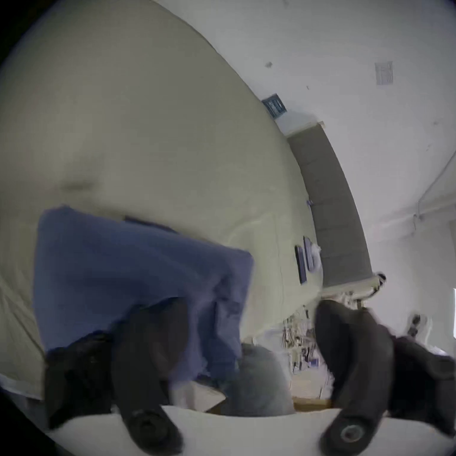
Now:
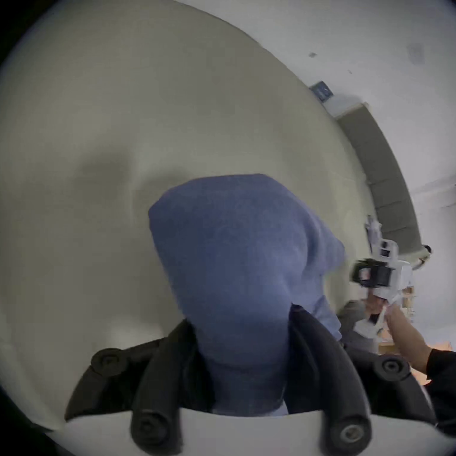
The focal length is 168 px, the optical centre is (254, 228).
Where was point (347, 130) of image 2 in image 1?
[296, 148]
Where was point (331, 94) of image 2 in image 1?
[284, 110]
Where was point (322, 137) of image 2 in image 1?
[237, 132]
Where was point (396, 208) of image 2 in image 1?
[341, 231]
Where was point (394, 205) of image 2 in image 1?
[340, 228]
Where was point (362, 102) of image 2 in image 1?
[317, 121]
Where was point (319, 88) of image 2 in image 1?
[272, 102]
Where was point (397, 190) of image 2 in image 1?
[344, 212]
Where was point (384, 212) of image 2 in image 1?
[326, 235]
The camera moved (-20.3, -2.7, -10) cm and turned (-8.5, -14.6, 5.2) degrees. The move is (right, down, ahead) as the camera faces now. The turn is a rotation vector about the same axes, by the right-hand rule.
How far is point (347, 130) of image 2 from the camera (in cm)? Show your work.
Match in image 1: (296, 148)
Lens distortion: too large to triangulate
Depth by eye ~ 101.3 cm
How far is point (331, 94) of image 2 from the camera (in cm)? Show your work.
Match in image 1: (284, 110)
Lens distortion: too large to triangulate
Depth by eye ~ 91.5 cm
